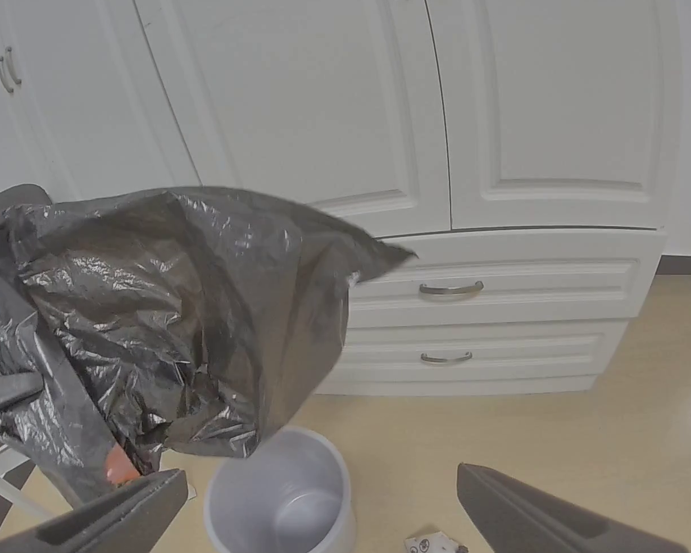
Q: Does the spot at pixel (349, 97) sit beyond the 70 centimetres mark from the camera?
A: nope
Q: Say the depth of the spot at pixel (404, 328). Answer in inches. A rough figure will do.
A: 23
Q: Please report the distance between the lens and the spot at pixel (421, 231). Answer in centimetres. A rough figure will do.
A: 47
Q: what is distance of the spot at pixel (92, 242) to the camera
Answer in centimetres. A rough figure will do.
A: 15
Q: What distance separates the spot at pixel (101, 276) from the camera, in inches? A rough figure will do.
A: 6
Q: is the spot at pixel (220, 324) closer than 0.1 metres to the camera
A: nope
